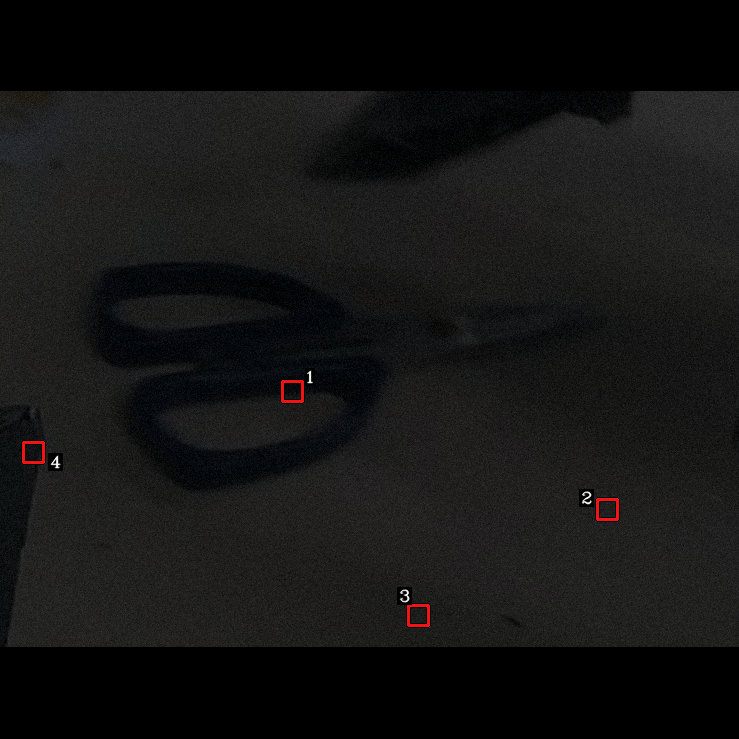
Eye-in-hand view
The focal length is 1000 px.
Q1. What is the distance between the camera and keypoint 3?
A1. ~8.9 inches

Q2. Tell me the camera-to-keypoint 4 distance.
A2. ~3.8 inches

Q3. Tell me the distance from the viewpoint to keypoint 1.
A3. ~10.7 inches

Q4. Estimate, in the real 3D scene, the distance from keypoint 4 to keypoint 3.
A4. ~5.7 inches

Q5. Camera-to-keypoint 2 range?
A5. ~10.7 inches

